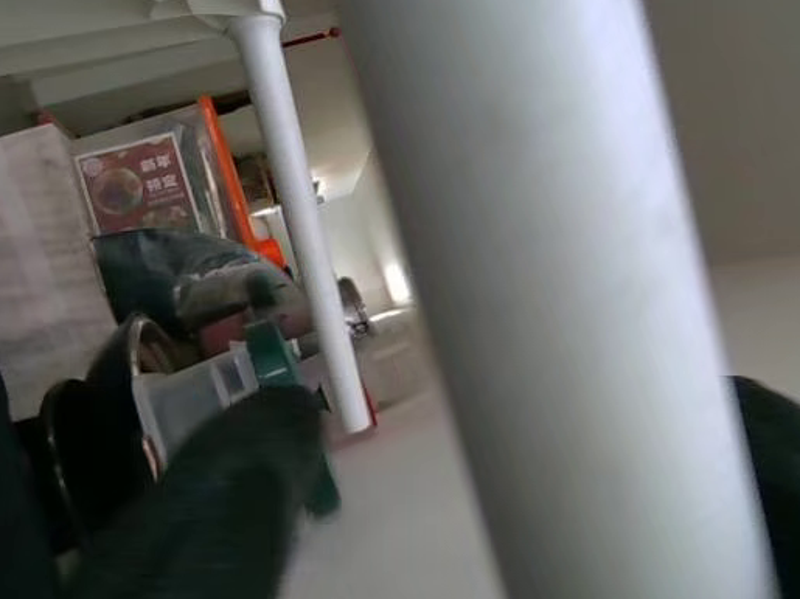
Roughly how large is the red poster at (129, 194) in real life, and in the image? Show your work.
Actual size ≈ 17.6 cm
Edge pixels: (88, 205), (186, 180)
Size in the image = √((186 − 88)² + (205 − 180)²) = 101 px
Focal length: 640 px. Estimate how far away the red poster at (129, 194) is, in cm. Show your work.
Distance = focal length × actual size / size in the image = 640 × 17.6 / 101 = 111.5 cm
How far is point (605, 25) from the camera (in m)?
0.082
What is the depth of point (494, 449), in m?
0.075
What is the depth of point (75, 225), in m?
1.136
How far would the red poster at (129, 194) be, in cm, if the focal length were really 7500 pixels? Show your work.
Distance = focal length × actual size / size in the image = 7500 × 17.6 / 101 = 1306.9 cm
